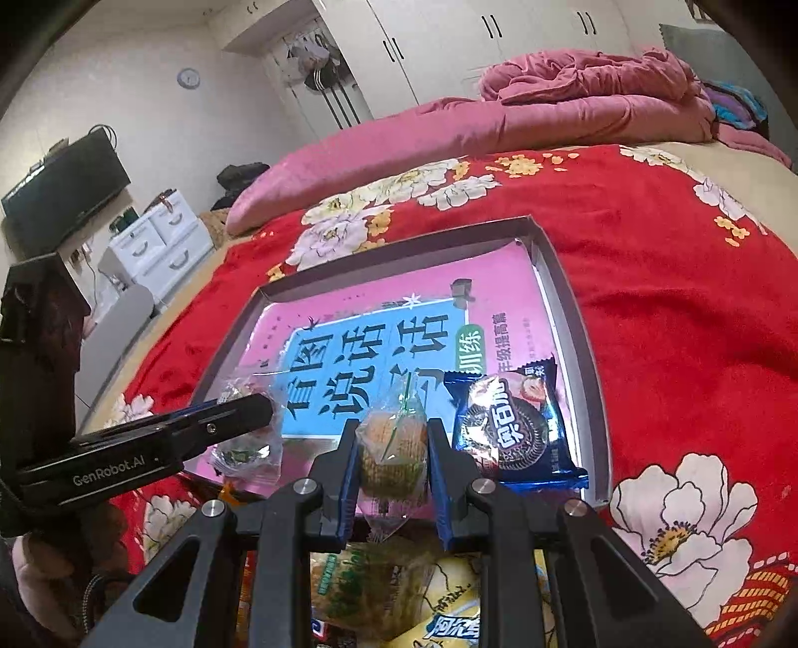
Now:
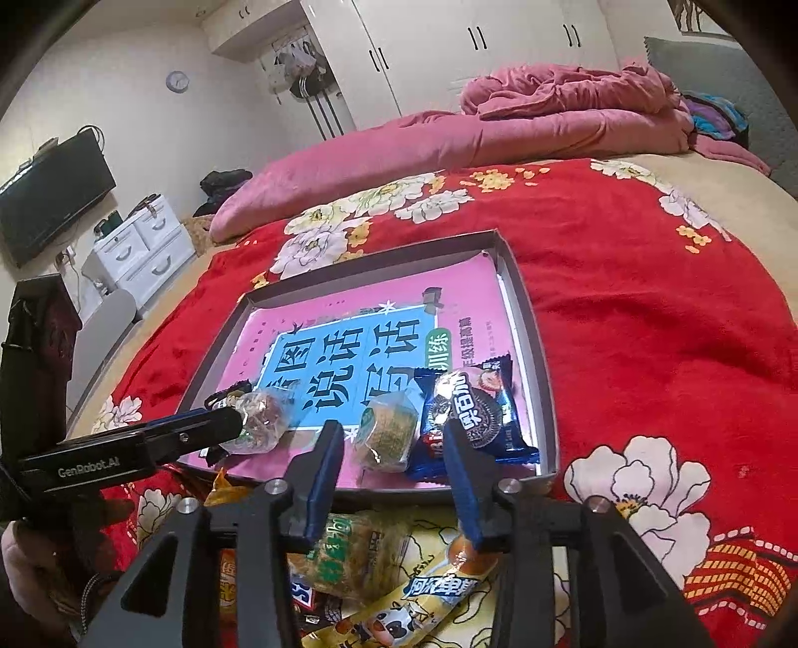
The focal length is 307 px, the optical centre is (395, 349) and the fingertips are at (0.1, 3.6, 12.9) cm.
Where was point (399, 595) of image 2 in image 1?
[422, 634]
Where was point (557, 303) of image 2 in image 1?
[599, 299]
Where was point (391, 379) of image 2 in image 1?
[417, 382]
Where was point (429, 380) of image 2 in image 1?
[462, 386]
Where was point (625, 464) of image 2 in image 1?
[676, 487]
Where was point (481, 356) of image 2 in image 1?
[518, 358]
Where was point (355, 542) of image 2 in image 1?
[373, 577]
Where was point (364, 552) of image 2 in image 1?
[383, 587]
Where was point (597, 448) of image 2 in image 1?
[647, 467]
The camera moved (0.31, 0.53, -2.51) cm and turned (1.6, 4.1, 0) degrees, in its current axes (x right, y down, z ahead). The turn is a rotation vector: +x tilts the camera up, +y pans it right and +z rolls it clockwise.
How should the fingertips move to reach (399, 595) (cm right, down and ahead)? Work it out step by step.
In image 1: (422, 634)
Lens distortion: too large to triangulate
Depth by eye ≈ 10.5 cm
Right of the camera ≈ 0.2 cm
Down from the camera ≈ 11.1 cm
Offset = (right, down, depth) - fingertips = (0.2, 11.1, 10.5) - (0.1, 3.6, 12.9) = (0.1, 7.5, -2.4) cm
Would closing now pinch that exact spot? no
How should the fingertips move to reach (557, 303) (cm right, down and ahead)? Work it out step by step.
In image 1: (599, 299)
Lens distortion: too large to triangulate
Depth by eye ≈ 20.7 cm
Right of the camera ≈ 12.2 cm
Down from the camera ≈ -3.4 cm
Offset = (right, down, depth) - fingertips = (12.2, -3.4, 20.7) - (0.1, 3.6, 12.9) = (12.1, -7.0, 7.8) cm
Would closing now pinch that exact spot? no
